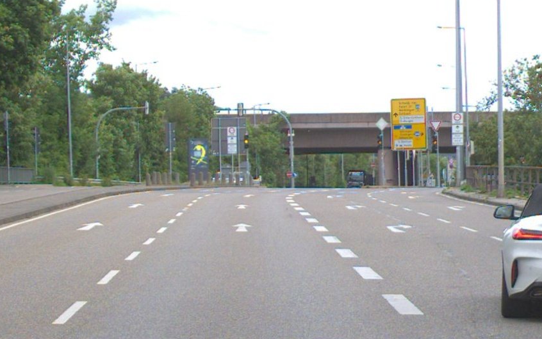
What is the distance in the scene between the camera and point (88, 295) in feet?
77.1

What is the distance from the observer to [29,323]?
19653 millimetres

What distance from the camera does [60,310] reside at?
21.4 m

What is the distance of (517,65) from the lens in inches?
2893
